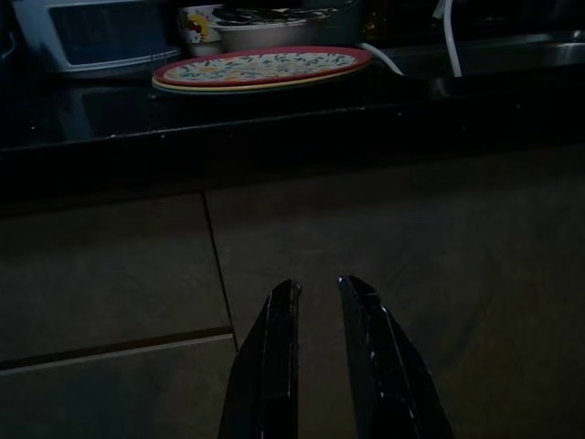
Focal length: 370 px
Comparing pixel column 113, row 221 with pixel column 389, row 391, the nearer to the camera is pixel column 389, row 391.
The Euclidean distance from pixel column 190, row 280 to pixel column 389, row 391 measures three hundred fifteen millimetres.
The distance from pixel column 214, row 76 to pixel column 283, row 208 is one hundred fifty-four millimetres.
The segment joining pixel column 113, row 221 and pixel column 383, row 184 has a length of two hundred forty-two millimetres.
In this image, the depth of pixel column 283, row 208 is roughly three hundred thirty-seven millimetres.
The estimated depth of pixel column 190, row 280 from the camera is three hundred fifty-seven millimetres.
